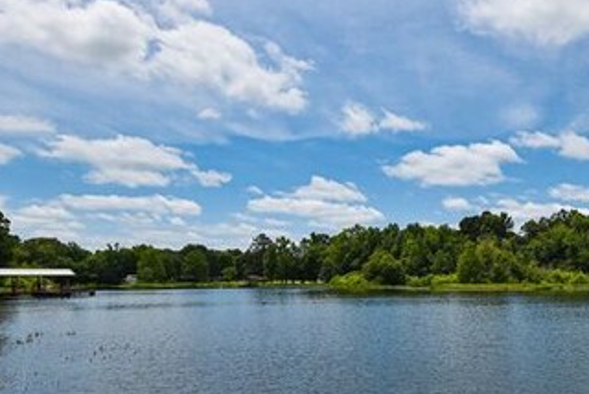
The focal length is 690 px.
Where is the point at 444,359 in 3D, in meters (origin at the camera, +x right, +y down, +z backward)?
(9.48, 10.36, -41.88)

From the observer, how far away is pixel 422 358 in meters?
43.1

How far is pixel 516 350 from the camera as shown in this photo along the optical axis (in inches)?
1773

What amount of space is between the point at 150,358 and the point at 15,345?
13798 millimetres

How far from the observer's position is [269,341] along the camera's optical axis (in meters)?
55.9

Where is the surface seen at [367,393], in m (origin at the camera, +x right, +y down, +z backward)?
(3.47, 9.43, -32.02)

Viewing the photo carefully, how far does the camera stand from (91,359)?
153ft

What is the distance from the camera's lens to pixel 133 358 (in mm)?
47328

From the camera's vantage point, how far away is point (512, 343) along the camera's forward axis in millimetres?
49332

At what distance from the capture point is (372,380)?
3550 centimetres

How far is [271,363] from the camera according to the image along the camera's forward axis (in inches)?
1691

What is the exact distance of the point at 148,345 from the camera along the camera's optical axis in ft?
180

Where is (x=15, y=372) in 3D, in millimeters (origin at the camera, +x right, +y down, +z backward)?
(-15571, 10161, -41172)
